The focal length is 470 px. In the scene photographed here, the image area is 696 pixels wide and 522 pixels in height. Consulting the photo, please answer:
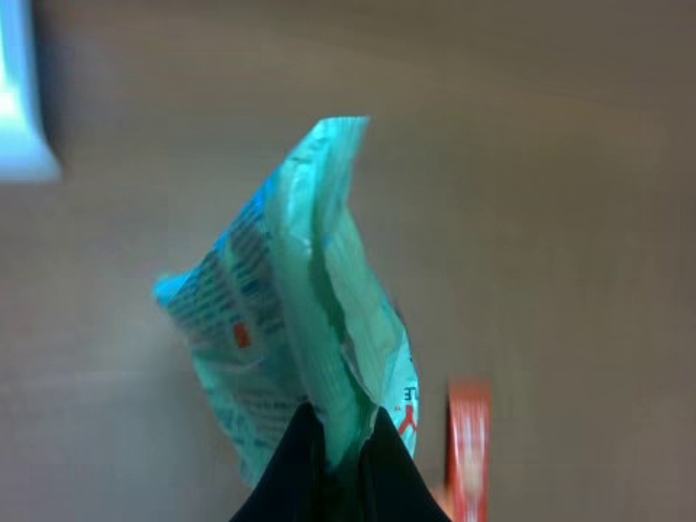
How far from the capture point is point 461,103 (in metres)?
0.364

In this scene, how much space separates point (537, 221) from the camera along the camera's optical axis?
1.187 feet

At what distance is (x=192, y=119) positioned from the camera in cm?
31.8

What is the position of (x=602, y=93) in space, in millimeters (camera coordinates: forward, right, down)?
(395, 216, -143)

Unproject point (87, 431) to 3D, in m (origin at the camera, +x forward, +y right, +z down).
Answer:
(0.276, -0.153, 0.100)

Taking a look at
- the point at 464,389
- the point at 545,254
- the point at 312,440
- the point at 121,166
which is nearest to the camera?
the point at 312,440

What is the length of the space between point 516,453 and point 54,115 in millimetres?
383

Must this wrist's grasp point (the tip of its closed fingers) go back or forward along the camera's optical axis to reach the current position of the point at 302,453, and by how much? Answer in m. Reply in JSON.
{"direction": "back", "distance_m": 0.023}

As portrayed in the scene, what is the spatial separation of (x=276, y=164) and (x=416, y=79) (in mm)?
130

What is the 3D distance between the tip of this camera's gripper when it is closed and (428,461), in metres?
0.247

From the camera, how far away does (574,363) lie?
1.146 ft

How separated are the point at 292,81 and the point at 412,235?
141 millimetres

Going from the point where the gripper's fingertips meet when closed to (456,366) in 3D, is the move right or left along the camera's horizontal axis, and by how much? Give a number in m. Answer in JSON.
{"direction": "right", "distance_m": 0.076}

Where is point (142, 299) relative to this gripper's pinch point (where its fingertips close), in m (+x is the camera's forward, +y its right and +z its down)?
(0.199, -0.128, -0.011)

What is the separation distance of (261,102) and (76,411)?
23.0 centimetres

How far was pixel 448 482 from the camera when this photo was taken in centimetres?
31.5

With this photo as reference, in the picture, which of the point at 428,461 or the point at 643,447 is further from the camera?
the point at 643,447

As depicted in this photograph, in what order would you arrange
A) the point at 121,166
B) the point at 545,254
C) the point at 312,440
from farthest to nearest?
1. the point at 545,254
2. the point at 121,166
3. the point at 312,440

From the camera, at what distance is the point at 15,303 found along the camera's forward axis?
0.278m

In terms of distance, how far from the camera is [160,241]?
0.989 ft

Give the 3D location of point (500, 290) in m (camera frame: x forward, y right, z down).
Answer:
(0.346, 0.113, 0.022)

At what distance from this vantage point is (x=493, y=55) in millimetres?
377

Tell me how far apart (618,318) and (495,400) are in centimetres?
12.4

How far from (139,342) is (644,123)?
1.420ft

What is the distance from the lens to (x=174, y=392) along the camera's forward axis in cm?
28.9

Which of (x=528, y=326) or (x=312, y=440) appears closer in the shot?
(x=312, y=440)

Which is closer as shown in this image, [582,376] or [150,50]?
[150,50]
